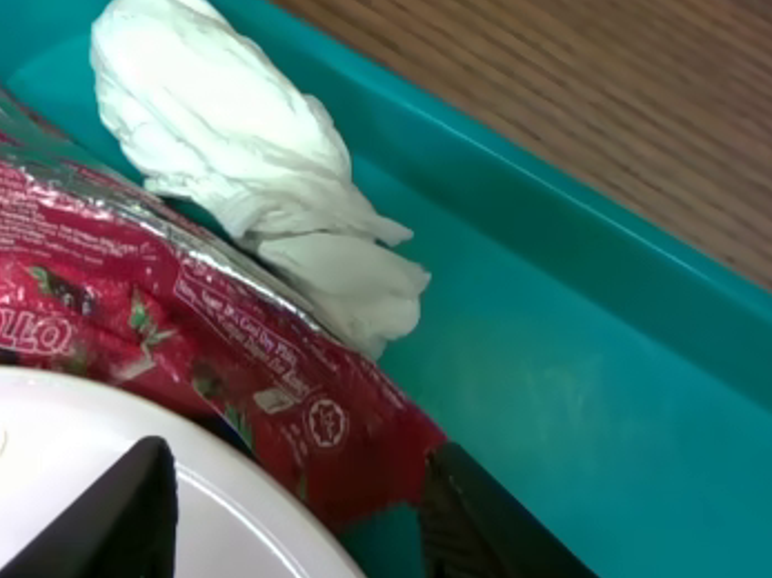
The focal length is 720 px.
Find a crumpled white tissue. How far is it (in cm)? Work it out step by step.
Location: (234, 130)
Endpoints: (94, 20), (420, 313)
Size in pixels = sqrt((420 - 94)^2 + (313 - 20)^2) = 438 px
Real size: about 8.6 cm
Depth = focal length * real size / size in pixels = 720 * 8.6 / 438 = 14.1 cm
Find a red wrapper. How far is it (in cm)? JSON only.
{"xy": [81, 319], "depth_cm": 14.5}
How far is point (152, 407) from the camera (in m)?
0.132
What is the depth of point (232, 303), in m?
0.139
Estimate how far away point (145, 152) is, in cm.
14.6
